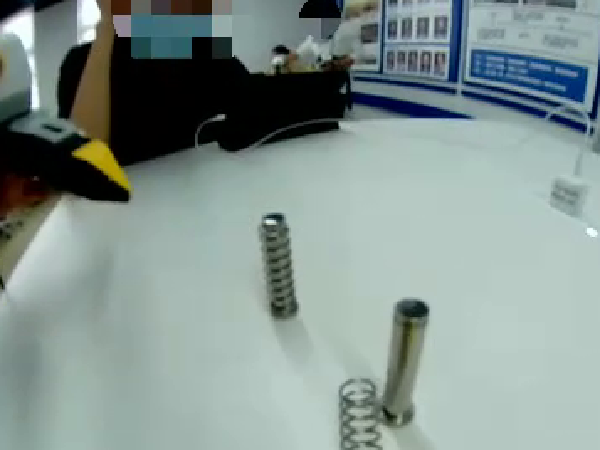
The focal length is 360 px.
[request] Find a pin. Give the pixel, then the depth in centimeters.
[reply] column 402, row 358, 10.5 cm
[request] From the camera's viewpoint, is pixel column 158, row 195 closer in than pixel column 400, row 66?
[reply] Yep
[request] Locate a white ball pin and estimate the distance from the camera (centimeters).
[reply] White ball pin not found
